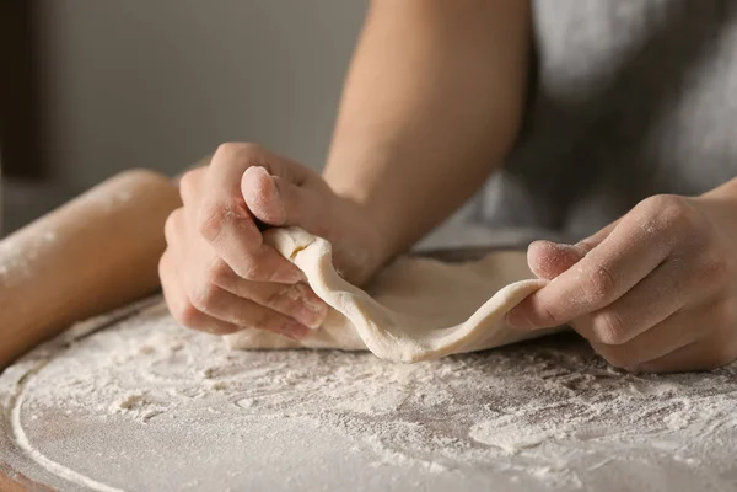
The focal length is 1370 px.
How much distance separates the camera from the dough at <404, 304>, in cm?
About 81.0cm.
